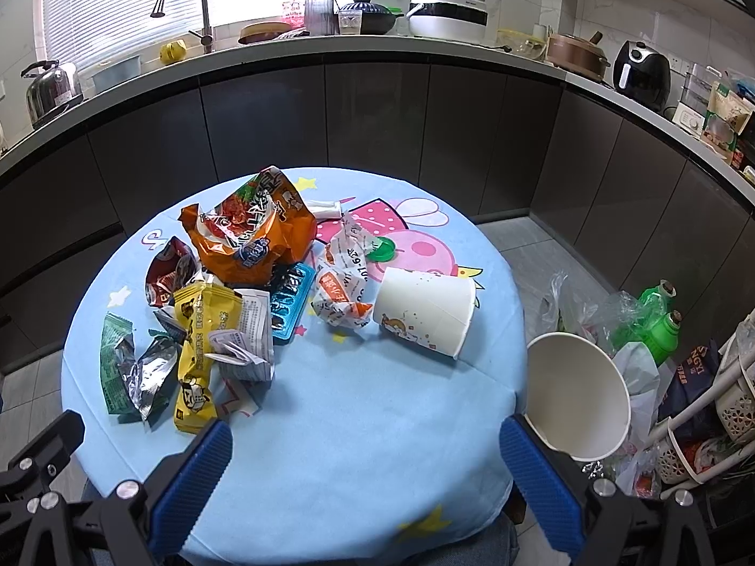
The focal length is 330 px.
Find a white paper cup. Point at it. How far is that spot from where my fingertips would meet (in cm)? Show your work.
Where the fingertips would meet: at (370, 416), depth: about 12.9 cm
White paper cup: at (423, 312), depth: about 26.2 cm
Ahead = object depth - fingertip depth = 26.2 - 12.9 = 13.3 cm
Right of the fingertips: about 4.4 cm
Down from the fingertips: about -4.7 cm
Total distance = sqrt(ahead^2 + right^2 + down^2) = sqrt(13.3^2 + 4.4^2 + (-4.7)^2) = 14.8 cm
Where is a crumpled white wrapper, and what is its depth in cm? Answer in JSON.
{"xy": [340, 285], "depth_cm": 28.4}
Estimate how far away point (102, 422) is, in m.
0.225
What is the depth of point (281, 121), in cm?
76.1
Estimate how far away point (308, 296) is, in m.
0.328
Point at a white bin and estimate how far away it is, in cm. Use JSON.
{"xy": [576, 395], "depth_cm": 45.8}
